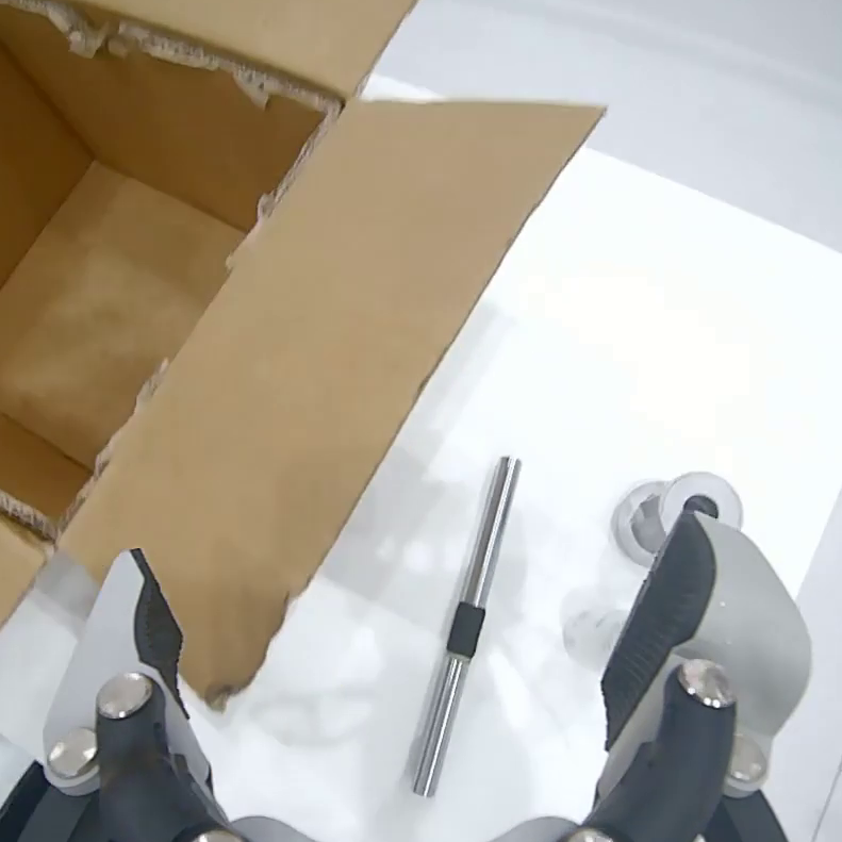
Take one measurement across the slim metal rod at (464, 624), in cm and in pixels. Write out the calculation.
Physical span ≈ 21.9 cm
Edges: (418, 794), (510, 458)
Span in pixels = sqrt((510 - 418)^2 + (794 - 458)^2) = 348 px
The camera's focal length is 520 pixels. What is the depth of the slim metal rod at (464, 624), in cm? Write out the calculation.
Depth = focal length * physical span / span in pixels = 520 * 21.9 / 348 = 32.7 cm
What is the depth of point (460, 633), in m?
0.327
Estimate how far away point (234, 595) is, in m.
0.190
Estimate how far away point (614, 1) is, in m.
1.117
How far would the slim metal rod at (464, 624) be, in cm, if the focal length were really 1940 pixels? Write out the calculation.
Depth = focal length * physical span / span in pixels = 1940 * 21.9 / 348 = 122.1 cm
